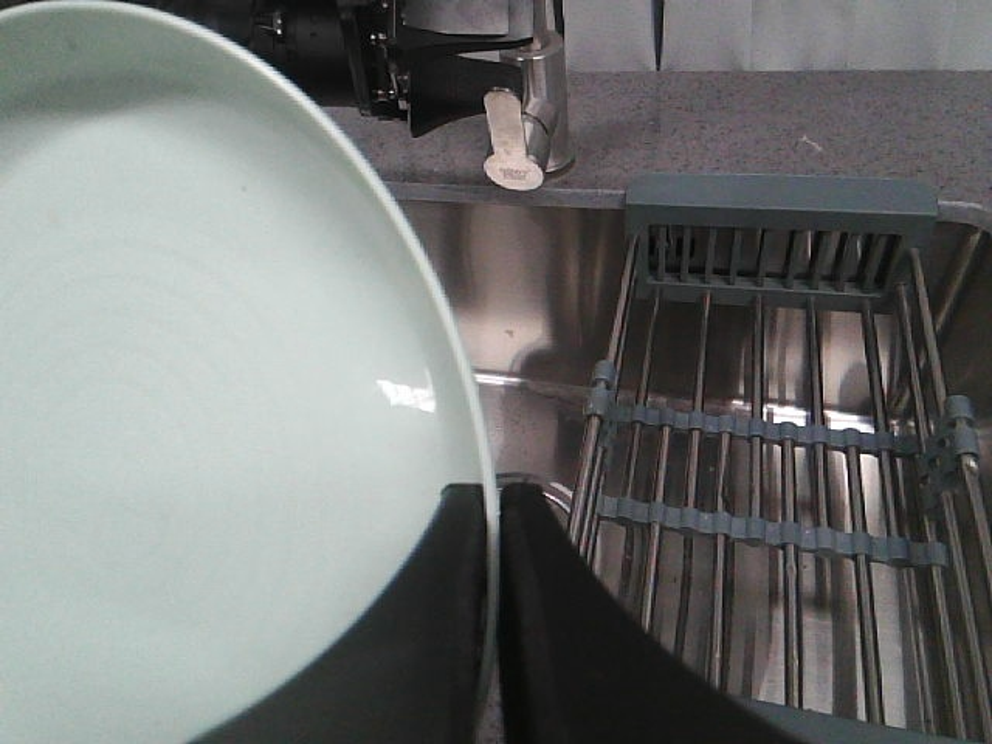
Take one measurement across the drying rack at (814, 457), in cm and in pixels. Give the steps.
True size ≈ 18.6 cm
Edges: (581, 455), (977, 459)
Size in pixels = √((977 − 581)² + (459 − 455)²) = 396 px
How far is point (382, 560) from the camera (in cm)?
15.8
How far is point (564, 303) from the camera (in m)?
0.624
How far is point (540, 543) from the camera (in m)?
0.097
